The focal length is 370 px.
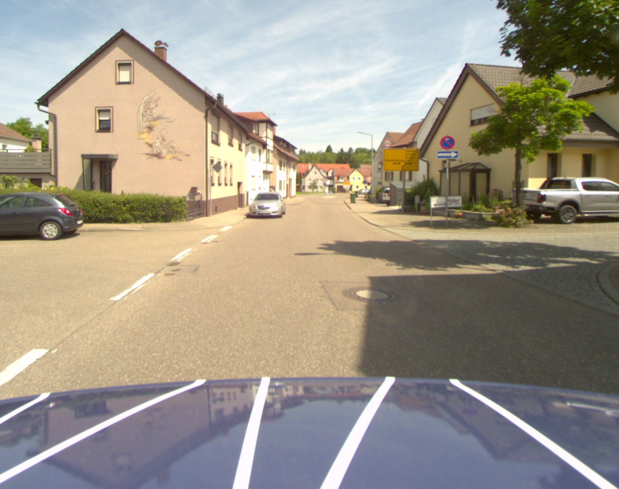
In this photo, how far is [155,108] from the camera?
1731 centimetres

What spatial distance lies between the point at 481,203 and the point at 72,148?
20.6 meters

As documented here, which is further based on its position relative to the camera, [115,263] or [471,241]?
[471,241]

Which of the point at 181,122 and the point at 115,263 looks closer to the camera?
the point at 115,263

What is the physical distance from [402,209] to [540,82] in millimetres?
11570

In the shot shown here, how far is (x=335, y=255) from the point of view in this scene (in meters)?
8.53

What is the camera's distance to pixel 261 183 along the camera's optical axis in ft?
127

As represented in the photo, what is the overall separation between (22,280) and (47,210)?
15.8 feet

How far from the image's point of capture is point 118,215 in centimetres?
1390

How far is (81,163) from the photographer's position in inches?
695

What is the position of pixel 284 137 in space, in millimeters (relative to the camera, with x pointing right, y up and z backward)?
(-3729, 14816, -49444)

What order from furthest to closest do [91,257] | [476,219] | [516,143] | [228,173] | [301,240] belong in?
[228,173] → [476,219] → [516,143] → [301,240] → [91,257]

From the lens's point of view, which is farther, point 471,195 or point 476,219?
point 471,195

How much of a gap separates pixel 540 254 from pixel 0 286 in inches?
448

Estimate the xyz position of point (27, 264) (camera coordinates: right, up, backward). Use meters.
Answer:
(-6.42, -0.48, -7.75)

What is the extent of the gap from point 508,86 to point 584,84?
359 inches

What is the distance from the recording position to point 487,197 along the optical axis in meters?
18.9

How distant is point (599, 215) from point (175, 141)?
1997cm

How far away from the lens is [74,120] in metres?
17.3

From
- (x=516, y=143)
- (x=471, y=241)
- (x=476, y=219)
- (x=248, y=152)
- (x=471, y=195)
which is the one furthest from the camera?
(x=248, y=152)

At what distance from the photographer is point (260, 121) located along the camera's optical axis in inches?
1504

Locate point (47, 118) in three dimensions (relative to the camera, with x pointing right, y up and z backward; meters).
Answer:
(-13.85, 6.56, -17.17)

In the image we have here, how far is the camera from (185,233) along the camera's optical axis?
13.5 metres
